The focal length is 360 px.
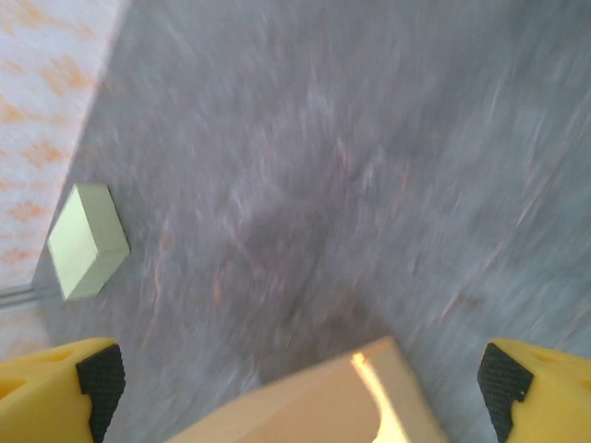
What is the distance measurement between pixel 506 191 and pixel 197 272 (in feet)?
0.97

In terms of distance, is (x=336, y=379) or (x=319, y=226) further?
(x=319, y=226)

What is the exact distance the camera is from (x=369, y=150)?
0.791 ft

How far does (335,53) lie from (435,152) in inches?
3.96

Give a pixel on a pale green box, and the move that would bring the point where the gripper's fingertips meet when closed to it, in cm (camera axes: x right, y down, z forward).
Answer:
(88, 242), offset (-26.5, -0.5, 35.6)

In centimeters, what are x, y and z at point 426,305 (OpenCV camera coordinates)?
(8.0, 5.5, 22.6)

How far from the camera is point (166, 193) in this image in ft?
1.31

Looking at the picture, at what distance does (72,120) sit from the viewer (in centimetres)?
52.1

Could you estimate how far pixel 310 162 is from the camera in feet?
0.90

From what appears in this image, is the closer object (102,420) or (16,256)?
(102,420)

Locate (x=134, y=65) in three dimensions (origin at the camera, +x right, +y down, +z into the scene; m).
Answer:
(-0.193, -0.180, 0.420)

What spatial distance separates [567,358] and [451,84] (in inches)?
6.69

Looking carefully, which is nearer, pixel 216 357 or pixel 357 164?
pixel 357 164

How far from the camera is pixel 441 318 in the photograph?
221 mm

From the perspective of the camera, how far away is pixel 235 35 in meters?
0.31

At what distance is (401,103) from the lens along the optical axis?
0.738 ft

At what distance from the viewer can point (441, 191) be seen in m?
0.21

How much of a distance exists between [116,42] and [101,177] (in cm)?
17.9
